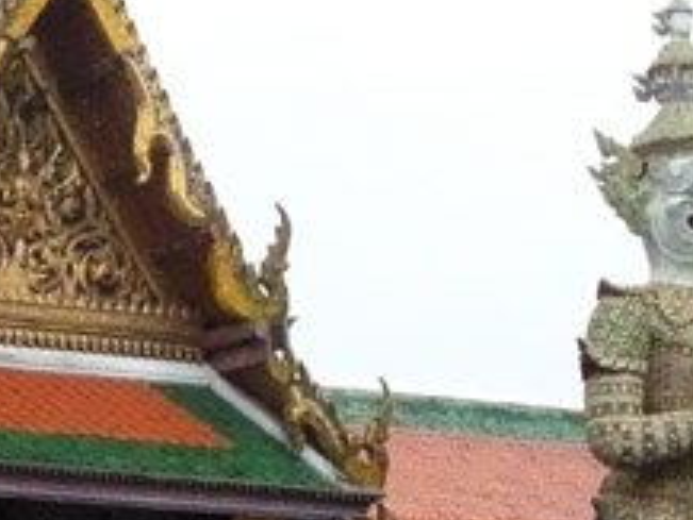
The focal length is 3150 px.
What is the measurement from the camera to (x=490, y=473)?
2167cm

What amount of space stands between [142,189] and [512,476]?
7.61 m

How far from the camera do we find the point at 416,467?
838 inches

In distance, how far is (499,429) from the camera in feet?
74.3

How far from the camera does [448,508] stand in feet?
67.9

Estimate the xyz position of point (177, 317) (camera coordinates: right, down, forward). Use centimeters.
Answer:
(-81, 27, 1499)

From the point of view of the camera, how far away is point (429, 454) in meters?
21.7

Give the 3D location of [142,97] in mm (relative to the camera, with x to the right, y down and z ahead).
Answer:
(-940, -750, 14498)

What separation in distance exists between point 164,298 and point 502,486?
6.90 metres

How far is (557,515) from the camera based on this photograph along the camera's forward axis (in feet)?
69.5

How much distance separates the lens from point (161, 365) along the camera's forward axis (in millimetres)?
14935

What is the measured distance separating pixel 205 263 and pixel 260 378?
23.7 inches

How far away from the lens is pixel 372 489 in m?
14.5

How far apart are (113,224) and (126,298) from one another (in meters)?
0.35

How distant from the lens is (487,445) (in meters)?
22.3

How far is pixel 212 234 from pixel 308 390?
34.2 inches

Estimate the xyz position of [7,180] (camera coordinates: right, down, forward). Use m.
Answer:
(-1.57, -0.37, 14.62)

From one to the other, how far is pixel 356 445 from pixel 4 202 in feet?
6.53
